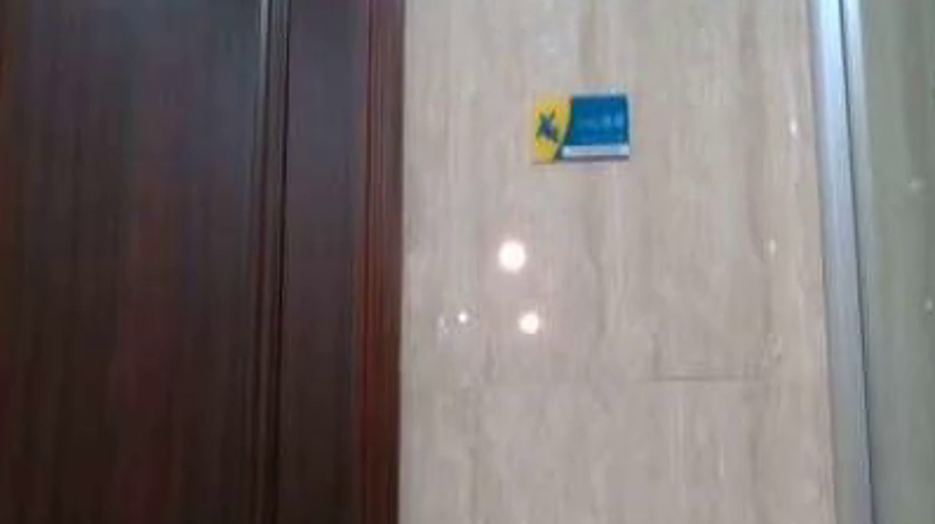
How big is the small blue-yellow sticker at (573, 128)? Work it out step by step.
Actual span ≈ 11.6 cm
Edges: (532, 131), (629, 125)
Span in pixels = √((629 − 532)² + (131 − 125)²) = 97 px
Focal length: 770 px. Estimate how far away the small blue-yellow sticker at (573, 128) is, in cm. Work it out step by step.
Distance = focal length × actual span ÷ span in pixels = 770 × 11.6 ÷ 97 = 92.1 cm
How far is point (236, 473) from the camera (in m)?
0.974
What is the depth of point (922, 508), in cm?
80.1
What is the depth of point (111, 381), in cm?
98.9
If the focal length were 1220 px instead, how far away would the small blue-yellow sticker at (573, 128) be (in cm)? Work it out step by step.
Distance = focal length × actual span ÷ span in pixels = 1220 × 11.6 ÷ 97 = 145.9 cm
